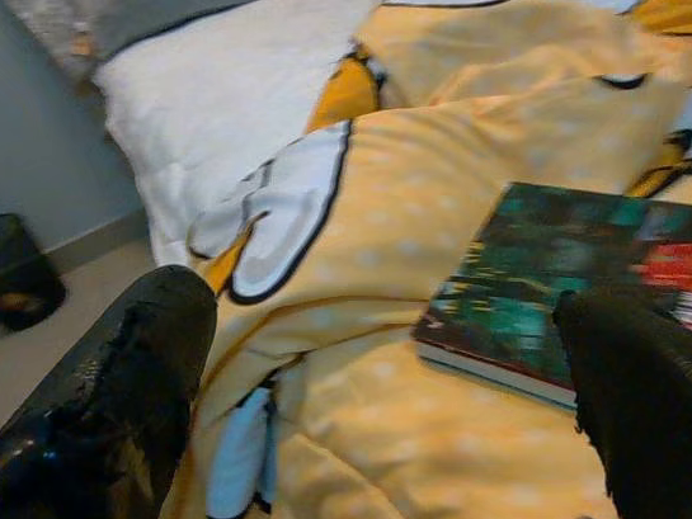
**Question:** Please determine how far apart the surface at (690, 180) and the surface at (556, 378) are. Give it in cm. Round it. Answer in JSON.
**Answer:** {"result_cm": 17}

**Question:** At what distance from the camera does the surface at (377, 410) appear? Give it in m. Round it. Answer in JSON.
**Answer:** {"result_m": 0.25}

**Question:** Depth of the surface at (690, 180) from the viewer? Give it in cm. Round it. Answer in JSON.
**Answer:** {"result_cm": 30}

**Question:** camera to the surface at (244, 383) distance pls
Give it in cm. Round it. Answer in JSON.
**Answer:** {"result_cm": 27}

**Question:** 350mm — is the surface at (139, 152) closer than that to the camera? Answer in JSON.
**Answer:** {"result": false}

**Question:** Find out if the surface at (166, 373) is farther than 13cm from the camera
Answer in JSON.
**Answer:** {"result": false}

